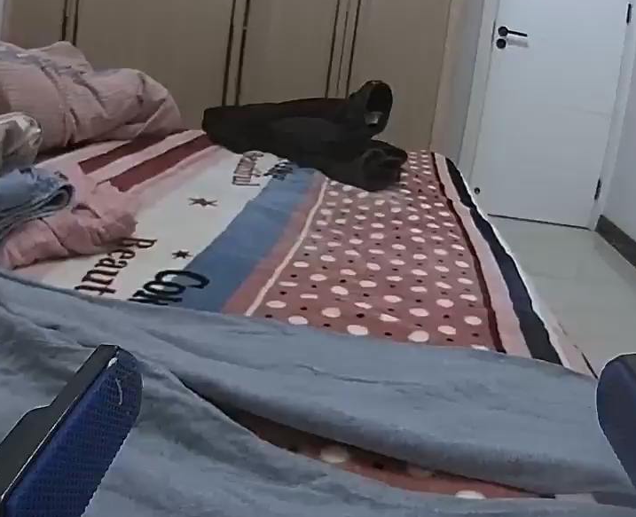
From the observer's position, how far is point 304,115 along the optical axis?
1242 millimetres

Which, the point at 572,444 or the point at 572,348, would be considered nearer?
the point at 572,444

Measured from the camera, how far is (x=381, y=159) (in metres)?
1.039

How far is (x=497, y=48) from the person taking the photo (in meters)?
2.499

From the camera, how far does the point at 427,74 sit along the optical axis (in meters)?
2.077

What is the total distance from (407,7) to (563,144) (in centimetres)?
122.3

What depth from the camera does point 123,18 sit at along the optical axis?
6.911ft

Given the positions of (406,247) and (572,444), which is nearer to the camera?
(572,444)

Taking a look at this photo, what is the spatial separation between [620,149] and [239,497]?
9.464 ft

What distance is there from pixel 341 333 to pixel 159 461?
22.9 centimetres

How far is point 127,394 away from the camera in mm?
110

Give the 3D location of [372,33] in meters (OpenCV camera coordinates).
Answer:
(0.207, -0.893, 2.038)

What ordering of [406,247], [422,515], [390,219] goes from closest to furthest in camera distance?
1. [422,515]
2. [406,247]
3. [390,219]

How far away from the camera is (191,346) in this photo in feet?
1.471

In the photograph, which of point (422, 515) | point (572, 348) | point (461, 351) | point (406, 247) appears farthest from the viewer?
point (406, 247)

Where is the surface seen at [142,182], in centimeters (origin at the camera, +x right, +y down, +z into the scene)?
(-31.5, -13.0, 93.6)

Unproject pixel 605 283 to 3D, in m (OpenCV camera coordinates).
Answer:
(1.196, 0.129, 2.070)

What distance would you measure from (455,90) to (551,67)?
52.8 centimetres

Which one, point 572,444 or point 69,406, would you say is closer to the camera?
point 69,406

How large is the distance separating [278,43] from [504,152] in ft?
4.376

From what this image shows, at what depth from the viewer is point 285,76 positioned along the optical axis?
213.6 centimetres

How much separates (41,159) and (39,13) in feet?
5.223

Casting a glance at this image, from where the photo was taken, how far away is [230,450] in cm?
33.2
